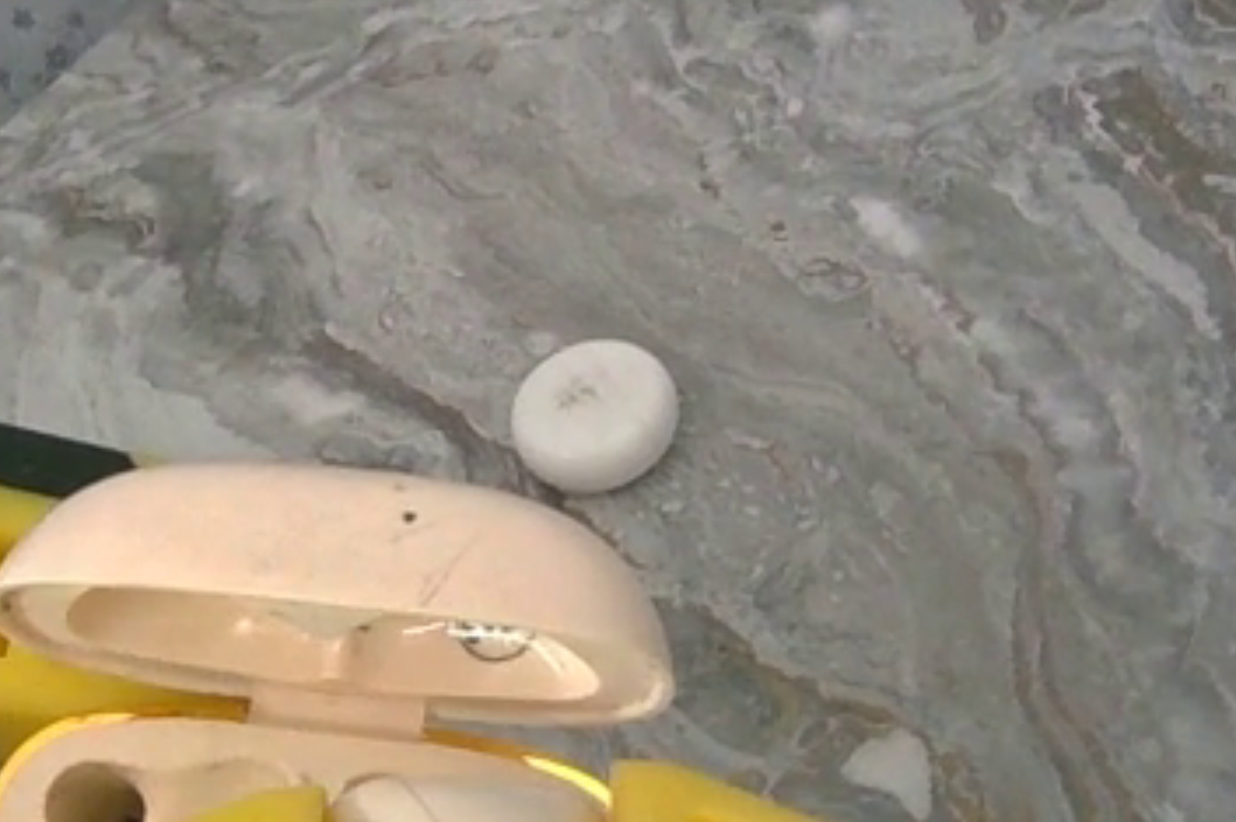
(1) gripper aperture needed for the small round cream disc in cm? No need to be exact.
Solution: The small round cream disc: about 5 centimeters.
(2) I need the actual distance from the small round cream disc located at (596,404) to the cream rounded plastic charging case located at (362,603), not the on-screen one. (in cm) No need to be exact.
Solution: The distance is about 30 centimeters.
(3) Of the small round cream disc and the cream rounded plastic charging case, which is a longer way from the camera?
Solution: That's the small round cream disc.
